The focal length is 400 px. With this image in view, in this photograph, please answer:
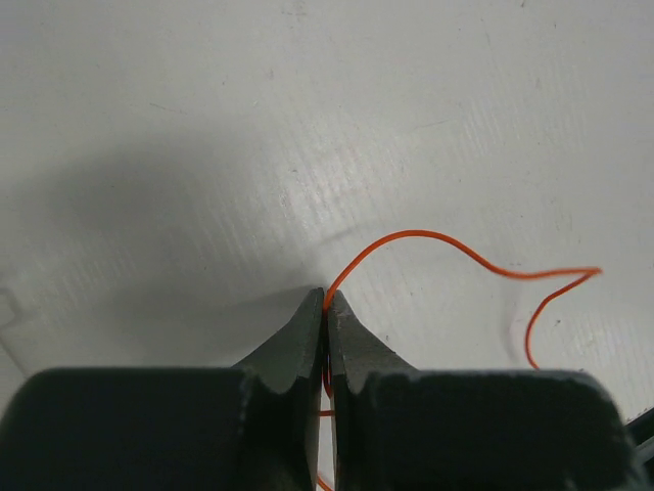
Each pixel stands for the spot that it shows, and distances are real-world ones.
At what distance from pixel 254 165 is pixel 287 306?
0.169 feet

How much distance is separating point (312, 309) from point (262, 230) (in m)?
0.04

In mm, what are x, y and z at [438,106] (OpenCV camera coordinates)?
(42, -56, 155)

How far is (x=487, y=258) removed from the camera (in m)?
0.17

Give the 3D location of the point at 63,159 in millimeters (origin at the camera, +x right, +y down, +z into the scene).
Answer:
(-83, -29, 123)

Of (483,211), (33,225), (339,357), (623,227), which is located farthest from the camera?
(623,227)

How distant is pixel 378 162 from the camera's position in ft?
0.49

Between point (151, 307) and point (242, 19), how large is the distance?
3.98 inches

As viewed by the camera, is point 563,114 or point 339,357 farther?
point 563,114

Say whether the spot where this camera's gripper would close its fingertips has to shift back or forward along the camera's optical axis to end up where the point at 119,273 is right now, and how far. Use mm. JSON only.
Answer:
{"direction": "back", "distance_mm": 18}

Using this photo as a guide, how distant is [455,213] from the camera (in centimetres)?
16.1

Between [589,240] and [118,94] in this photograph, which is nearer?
[118,94]

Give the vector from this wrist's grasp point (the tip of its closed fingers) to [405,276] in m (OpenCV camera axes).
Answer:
(0.031, -0.007, 0.009)

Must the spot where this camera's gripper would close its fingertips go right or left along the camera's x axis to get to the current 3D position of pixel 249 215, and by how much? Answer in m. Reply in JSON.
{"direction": "left", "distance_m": 0.026}

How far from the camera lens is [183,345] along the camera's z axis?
0.456 ft

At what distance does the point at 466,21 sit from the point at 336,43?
0.178 ft

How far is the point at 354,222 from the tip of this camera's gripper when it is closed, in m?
0.03

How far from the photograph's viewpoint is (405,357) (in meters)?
0.16

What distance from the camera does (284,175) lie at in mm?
142

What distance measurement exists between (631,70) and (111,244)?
22.4cm

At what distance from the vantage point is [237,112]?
135 mm

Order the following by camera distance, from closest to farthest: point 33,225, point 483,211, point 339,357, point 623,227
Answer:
point 339,357
point 33,225
point 483,211
point 623,227

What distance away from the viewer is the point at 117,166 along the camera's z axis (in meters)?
0.13

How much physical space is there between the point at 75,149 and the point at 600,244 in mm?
214

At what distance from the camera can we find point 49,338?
128 mm

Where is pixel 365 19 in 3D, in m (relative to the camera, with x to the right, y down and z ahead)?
(0.013, -0.084, 0.144)
